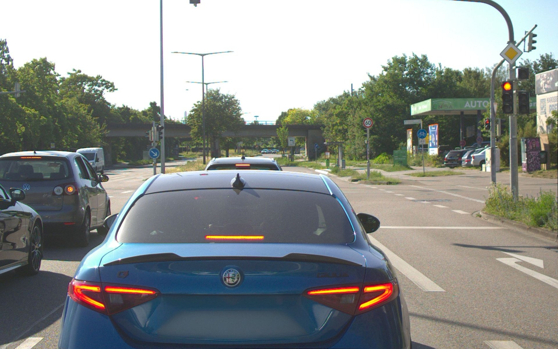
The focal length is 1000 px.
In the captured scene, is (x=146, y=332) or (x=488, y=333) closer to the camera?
(x=146, y=332)

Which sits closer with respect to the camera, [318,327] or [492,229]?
[318,327]

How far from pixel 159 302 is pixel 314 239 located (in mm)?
883

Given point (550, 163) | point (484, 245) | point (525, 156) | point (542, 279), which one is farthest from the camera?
point (525, 156)

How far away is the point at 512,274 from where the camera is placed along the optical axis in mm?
13169

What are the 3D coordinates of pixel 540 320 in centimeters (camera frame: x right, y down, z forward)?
(248, 141, 940)

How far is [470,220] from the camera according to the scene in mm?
23383

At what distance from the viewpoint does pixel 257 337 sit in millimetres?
4578

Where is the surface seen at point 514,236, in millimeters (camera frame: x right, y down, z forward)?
(4568, 1258, 19195)

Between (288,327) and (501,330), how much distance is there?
4.74 m

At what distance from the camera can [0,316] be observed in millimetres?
9263

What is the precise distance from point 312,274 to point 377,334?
17.0 inches

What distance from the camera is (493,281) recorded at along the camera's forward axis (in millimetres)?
12473

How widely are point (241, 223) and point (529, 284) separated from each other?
26.5 ft

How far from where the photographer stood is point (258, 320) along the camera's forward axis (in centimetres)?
460

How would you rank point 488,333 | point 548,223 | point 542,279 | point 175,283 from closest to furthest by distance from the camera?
point 175,283, point 488,333, point 542,279, point 548,223

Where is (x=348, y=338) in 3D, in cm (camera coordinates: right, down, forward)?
(33, 78, 464)

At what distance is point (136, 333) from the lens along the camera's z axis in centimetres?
463

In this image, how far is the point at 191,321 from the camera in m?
4.65

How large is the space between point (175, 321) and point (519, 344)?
15.2 feet

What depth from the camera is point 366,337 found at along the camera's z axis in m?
4.61

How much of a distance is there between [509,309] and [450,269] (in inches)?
132

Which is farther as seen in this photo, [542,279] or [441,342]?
[542,279]
